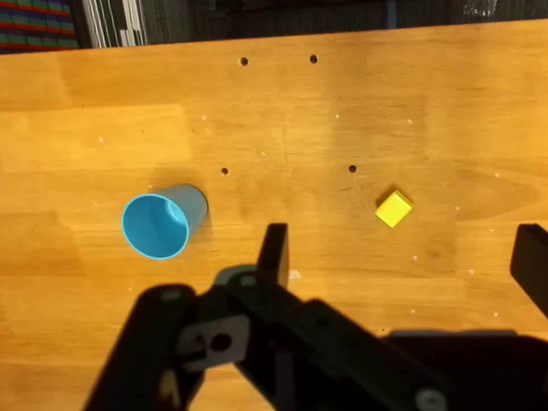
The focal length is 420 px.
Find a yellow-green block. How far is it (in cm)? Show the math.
Pixel: (397, 206)
Opposite edges: (383, 220), (405, 197)
Span in pixels = √((405 − 383)² + (220 − 197)²) = 32 px
Physical span ≈ 3.8 cm
Distance = focal length × physical span / span in pixels = 420 × 3.8 / 32 = 49.9 cm
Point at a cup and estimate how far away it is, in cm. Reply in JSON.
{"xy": [164, 214], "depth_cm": 52.9}
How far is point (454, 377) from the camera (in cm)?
8.2
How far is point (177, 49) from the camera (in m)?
0.481
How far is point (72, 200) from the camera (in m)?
0.558
